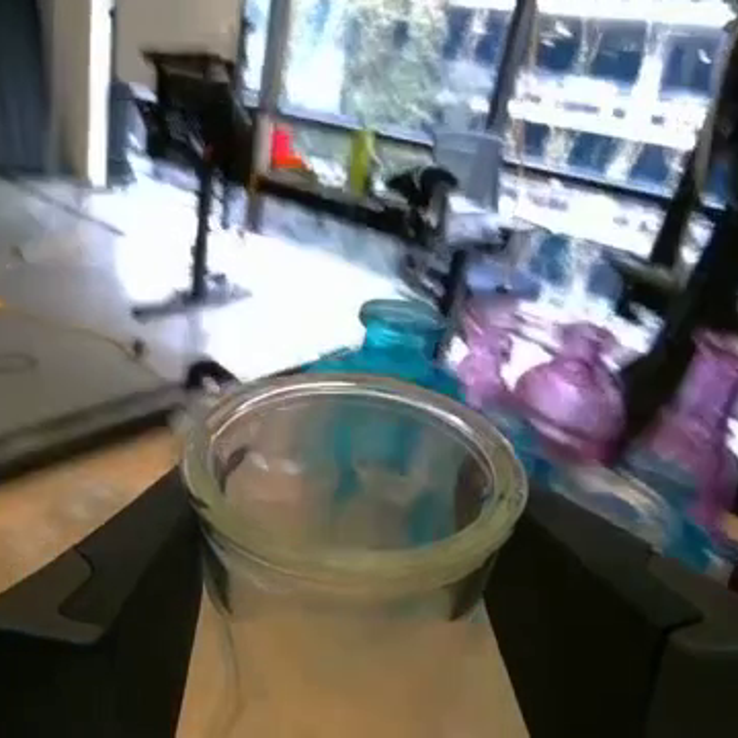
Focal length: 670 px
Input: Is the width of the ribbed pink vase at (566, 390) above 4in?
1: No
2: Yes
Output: 1
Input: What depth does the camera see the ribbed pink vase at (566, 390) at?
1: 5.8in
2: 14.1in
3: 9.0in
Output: 2
